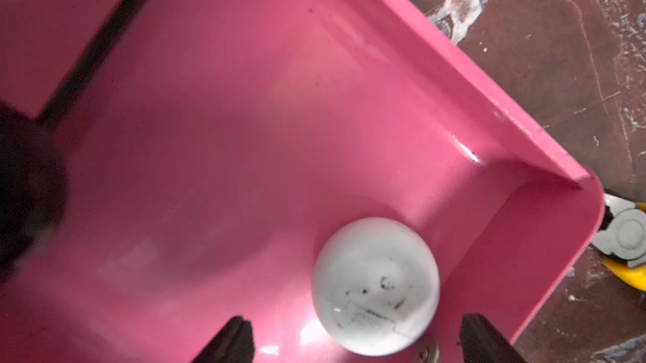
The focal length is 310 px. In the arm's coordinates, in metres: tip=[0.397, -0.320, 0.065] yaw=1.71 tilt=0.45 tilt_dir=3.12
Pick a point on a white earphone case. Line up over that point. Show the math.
White earphone case: pixel (376, 286)
Going straight down, the gripper lands at: (352, 301)
Error right in the picture ≈ 0.009 m
Error up in the picture ≈ 0.005 m
Picture right, in the arm's axes = (cos(yaw), sin(yaw)) = (cos(1.71), sin(1.71)) = (-0.139, 0.990)
Picture up, in the arm's axes = (-sin(yaw), cos(yaw)) = (-0.990, -0.139)
Move = error right * picture right + error up * picture up = 0.009 * (-0.139, 0.990) + 0.005 * (-0.990, -0.139) = (-0.006, 0.008) m
Goal = tip + move = (0.397, -0.320) + (-0.006, 0.008) = (0.391, -0.312) m
Distance to move = sqrt((-0.006)^2 + 0.008^2) = 0.010 m
Lined up already (within 0.02 m)? 0.010 < 0.02, so yes
